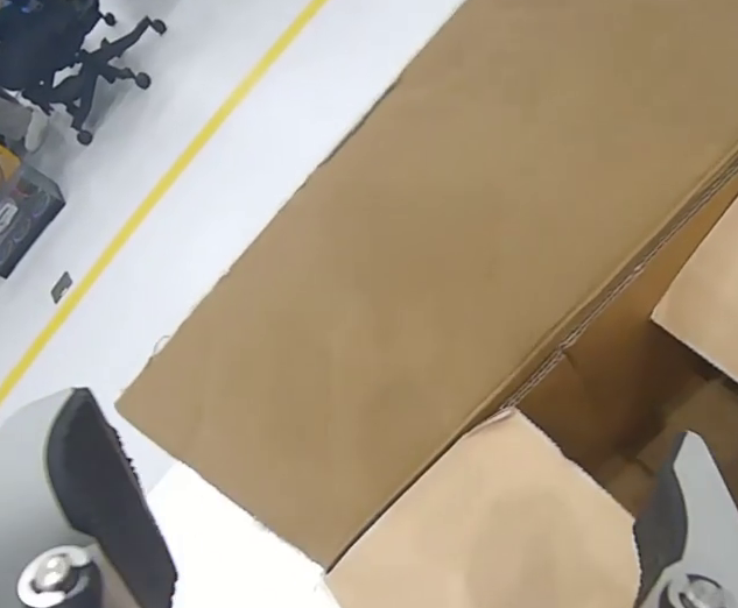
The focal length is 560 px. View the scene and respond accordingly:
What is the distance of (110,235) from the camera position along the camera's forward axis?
2219 millimetres

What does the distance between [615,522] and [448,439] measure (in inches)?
3.31

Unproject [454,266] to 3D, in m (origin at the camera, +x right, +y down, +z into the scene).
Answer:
(0.037, -0.016, 0.250)

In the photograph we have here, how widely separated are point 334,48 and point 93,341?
1275mm

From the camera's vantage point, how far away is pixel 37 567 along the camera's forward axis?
7.4 cm

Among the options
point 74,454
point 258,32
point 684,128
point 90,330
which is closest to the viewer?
point 74,454

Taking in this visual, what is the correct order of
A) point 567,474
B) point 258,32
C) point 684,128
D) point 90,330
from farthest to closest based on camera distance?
point 258,32 → point 90,330 → point 684,128 → point 567,474

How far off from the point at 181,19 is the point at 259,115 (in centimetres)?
111.8

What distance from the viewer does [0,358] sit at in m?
2.28

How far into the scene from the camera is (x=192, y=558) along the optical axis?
49.4 centimetres

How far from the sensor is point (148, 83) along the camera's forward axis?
260.5 centimetres

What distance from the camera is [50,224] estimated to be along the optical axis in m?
2.57

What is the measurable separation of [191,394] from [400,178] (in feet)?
0.42

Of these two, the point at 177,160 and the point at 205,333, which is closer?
the point at 205,333

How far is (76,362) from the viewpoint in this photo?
1.95 meters

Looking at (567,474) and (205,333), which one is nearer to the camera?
(567,474)

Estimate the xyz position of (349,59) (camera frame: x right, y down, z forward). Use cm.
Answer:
(-6.1, -75.9, 190.0)

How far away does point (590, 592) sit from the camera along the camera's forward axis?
177 mm

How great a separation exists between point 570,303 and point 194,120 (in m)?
2.26

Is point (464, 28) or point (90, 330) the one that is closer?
point (464, 28)

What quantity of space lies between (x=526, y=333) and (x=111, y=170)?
8.394ft

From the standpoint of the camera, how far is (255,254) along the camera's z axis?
0.802ft

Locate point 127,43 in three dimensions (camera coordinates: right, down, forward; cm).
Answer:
(-110.7, -118.4, 277.7)
